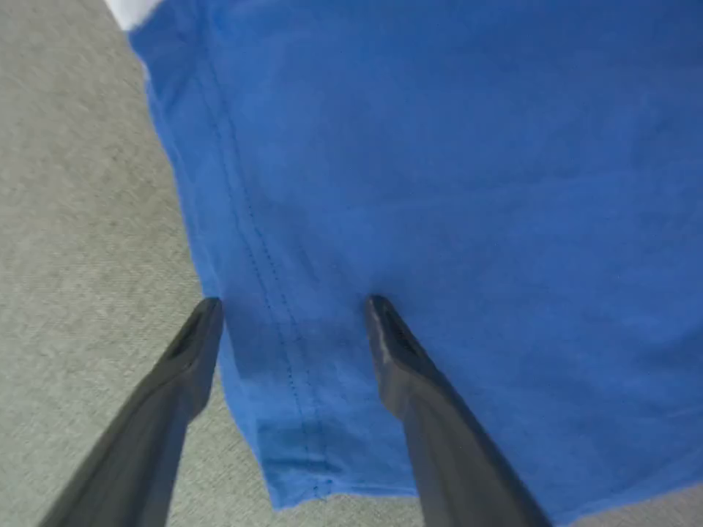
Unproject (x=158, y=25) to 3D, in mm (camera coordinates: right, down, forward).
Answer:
(-56, -69, 96)

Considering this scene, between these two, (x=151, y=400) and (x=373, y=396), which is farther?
(x=373, y=396)

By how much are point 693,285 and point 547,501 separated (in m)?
0.08

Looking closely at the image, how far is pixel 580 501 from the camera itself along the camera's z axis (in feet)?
0.39

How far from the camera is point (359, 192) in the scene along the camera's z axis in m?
0.10

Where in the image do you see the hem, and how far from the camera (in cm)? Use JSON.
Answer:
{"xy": [280, 380], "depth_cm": 11.2}

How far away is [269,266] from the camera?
106 mm

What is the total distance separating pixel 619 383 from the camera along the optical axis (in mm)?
111

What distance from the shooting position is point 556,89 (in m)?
0.10

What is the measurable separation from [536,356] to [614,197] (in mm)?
49

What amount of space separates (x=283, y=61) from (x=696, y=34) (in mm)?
112

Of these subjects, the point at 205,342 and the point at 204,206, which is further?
the point at 204,206

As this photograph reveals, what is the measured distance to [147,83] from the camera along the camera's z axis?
100mm

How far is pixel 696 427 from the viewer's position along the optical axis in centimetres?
11.2

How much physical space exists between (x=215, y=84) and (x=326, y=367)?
3.57 inches

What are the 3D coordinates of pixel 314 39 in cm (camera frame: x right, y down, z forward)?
(-1.0, -6.2, 9.7)

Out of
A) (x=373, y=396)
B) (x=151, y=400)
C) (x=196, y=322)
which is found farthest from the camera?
(x=373, y=396)

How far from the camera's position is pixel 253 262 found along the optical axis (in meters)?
0.11
